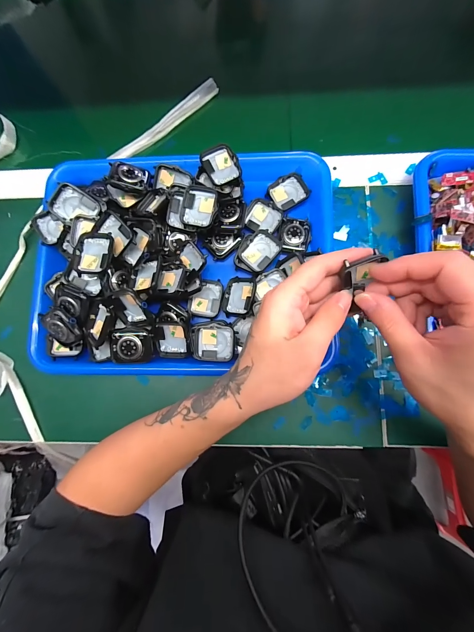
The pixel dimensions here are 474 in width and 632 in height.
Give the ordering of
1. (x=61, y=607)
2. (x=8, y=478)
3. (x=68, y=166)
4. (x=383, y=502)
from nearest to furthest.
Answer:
(x=61, y=607) < (x=68, y=166) < (x=383, y=502) < (x=8, y=478)

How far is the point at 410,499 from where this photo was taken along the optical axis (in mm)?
391

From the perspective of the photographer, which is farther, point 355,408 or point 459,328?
point 355,408

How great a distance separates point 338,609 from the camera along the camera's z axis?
0.225 meters

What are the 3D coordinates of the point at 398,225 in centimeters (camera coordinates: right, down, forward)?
(19.2, -10.8, 31.4)

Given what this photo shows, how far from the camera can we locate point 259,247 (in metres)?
0.302

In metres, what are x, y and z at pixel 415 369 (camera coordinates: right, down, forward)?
(0.118, 0.035, 0.174)

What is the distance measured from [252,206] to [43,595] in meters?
0.388

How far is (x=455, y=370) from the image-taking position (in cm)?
15.7

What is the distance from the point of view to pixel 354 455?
37.4cm

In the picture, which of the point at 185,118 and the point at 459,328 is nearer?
the point at 459,328

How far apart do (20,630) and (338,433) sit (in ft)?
0.965

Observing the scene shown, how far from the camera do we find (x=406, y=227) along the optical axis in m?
0.312

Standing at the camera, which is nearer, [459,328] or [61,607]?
[459,328]

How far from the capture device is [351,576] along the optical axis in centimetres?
25.8

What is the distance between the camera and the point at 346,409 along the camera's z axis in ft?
0.954

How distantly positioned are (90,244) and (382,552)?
0.441 meters

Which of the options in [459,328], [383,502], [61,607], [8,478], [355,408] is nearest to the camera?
[459,328]

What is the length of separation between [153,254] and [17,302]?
20.3cm

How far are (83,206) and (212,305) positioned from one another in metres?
0.177

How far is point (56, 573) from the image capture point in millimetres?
202

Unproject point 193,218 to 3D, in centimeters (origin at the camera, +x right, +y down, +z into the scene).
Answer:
(-4.8, -10.7, 29.0)

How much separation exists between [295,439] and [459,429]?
0.157m
